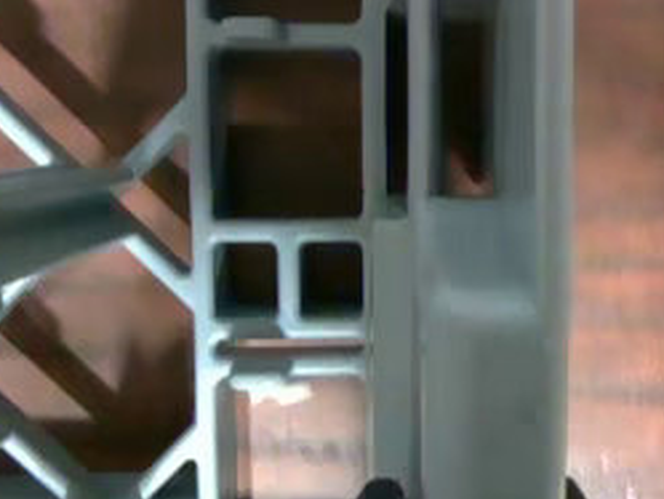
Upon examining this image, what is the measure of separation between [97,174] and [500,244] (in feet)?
0.328

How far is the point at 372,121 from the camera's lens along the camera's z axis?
0.472 ft

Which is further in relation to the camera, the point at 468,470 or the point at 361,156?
the point at 361,156

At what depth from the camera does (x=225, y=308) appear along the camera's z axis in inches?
5.94

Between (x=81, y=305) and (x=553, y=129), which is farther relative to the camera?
(x=81, y=305)

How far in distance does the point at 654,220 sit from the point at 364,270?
54 millimetres

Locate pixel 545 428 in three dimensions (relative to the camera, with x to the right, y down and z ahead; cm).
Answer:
(1.6, 1.3, 6.3)

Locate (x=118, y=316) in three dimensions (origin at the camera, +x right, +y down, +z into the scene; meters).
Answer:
(-0.037, 0.012, 0.159)

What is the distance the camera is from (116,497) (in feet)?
0.514

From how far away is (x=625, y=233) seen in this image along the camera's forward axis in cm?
15.2

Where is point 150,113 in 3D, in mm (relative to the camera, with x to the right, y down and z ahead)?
(-31, -24, 155)

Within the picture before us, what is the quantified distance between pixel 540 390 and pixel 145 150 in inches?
4.11

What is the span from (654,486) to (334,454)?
2.37 inches

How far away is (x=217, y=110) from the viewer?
150 millimetres

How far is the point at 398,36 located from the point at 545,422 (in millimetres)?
98

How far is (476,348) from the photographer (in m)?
0.063

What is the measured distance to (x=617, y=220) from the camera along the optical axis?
15.2 cm

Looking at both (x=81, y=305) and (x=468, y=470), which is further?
(x=81, y=305)

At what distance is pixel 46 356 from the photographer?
6.34 inches

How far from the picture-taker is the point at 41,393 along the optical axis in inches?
6.37

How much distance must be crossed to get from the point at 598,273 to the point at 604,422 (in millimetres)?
28
